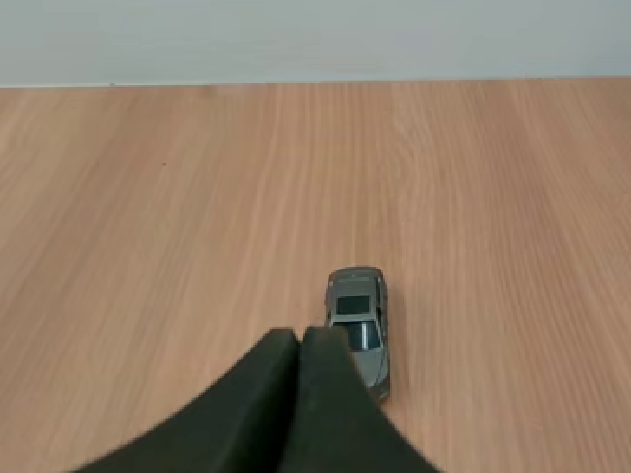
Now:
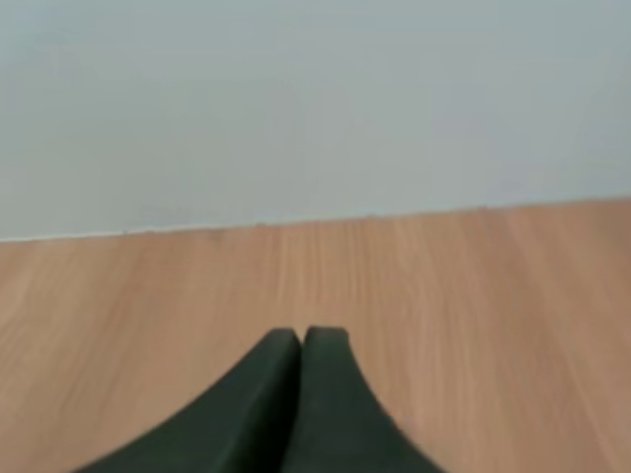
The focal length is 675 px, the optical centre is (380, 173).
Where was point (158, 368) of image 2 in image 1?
[146, 215]
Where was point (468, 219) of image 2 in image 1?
[469, 88]
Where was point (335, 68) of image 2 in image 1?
out of view
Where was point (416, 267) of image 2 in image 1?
[413, 132]
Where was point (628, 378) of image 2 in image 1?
[621, 247]
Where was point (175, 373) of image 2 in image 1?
[163, 221]
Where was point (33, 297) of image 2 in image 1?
[18, 142]
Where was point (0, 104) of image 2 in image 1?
out of view
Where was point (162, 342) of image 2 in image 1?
[150, 191]
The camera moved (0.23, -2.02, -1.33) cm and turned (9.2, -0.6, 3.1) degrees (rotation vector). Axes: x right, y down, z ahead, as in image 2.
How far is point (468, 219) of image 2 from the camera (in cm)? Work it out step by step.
Same point in image 1: (469, 88)
Lens distortion: small
With the camera's turn undone = (469, 88) rotated by (-9.2, 0.6, -3.1) degrees = (474, 192)
Shift in y = 192 - 219 = -27 px
Pixels from centre = 192 - 173 = 19 px
Depth = (focal length * move down - pixels from centre * move ahead) / shift = (675 * (-2.02) - 19 * (-1.33)) / (-27) = (-1363.5 - (-25.27)) / (-27) = -1338.23 / (-27) = 49.6 cm
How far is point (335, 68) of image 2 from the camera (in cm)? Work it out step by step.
Same point in image 1: out of view, so can't triangulate
Estimated depth ~ 45.5 cm
